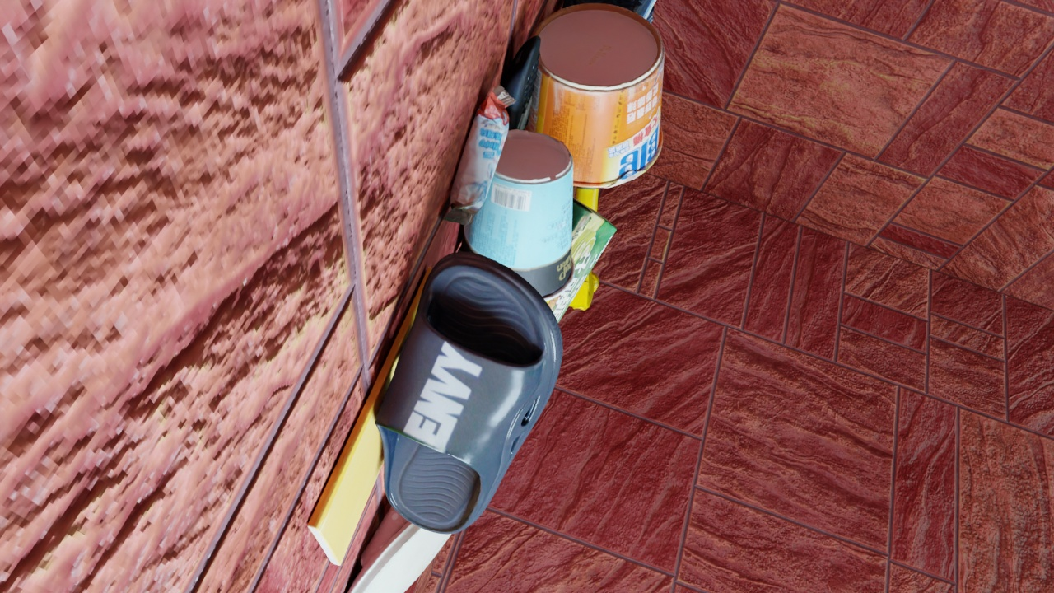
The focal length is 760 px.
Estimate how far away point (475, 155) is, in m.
0.551
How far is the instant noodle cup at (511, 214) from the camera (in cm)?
64.8
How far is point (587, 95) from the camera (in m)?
0.662
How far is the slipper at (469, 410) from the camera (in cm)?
54.0
